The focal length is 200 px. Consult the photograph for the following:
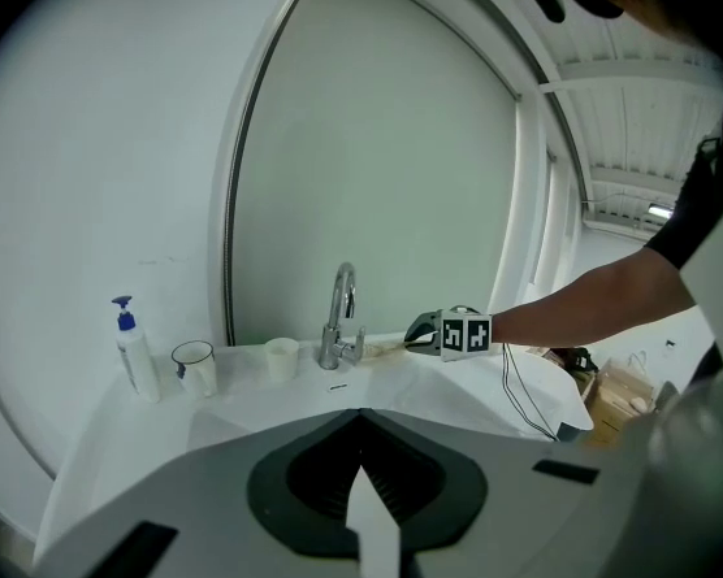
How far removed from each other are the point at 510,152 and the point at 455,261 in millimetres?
1006

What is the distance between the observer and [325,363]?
439mm

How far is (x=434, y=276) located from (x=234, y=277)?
2.684ft

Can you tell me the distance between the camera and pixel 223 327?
493mm

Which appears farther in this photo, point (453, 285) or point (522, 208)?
point (522, 208)

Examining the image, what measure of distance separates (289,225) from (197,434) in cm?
54.2

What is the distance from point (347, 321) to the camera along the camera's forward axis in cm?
72.3

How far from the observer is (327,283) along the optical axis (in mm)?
646

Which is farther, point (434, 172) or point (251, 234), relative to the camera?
point (434, 172)

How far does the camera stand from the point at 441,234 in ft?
2.848

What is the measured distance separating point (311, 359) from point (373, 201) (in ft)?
1.791

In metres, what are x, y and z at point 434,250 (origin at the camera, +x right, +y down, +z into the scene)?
(0.335, -0.182, 0.870)

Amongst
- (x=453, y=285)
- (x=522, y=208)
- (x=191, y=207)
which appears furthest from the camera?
(x=522, y=208)

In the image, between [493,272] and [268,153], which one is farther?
[493,272]

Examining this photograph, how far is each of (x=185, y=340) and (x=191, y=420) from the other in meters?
0.174

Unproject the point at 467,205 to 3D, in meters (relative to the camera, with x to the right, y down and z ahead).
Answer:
(0.544, -0.439, 0.924)

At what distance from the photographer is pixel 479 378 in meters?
0.504

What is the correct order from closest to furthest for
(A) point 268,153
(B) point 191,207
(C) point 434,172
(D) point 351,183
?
1. (B) point 191,207
2. (A) point 268,153
3. (D) point 351,183
4. (C) point 434,172

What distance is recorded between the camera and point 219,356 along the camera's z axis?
35.3 centimetres

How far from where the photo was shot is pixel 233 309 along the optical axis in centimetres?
51.0

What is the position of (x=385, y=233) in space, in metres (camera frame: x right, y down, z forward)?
(0.089, -0.207, 0.716)

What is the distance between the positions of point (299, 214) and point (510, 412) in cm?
77.8

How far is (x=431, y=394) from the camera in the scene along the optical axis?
48.4 cm
